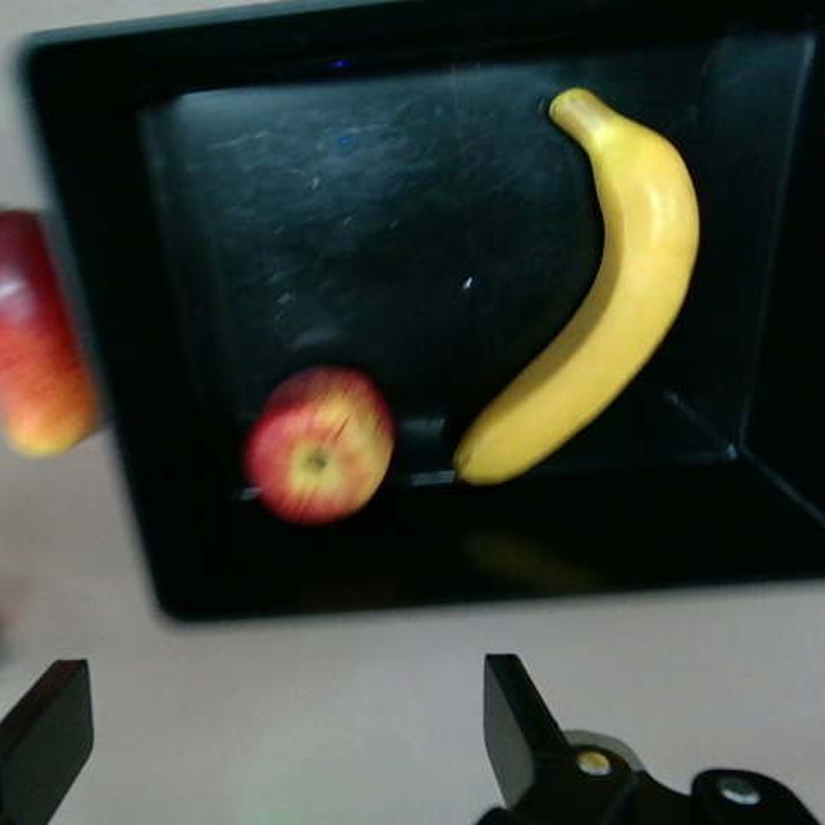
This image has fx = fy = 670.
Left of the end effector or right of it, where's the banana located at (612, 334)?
right
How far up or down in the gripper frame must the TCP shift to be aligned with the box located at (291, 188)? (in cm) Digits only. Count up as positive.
+15.8
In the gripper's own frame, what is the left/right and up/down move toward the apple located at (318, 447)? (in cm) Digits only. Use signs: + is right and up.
(+0.3, +3.7)
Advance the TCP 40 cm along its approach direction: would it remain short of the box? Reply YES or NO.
NO
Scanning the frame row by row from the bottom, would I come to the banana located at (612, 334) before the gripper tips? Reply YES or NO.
NO
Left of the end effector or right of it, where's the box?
left
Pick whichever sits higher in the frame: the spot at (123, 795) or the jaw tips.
the jaw tips
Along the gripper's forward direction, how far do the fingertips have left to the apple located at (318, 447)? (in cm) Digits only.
14.2
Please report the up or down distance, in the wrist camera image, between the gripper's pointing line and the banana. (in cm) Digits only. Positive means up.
+8.9
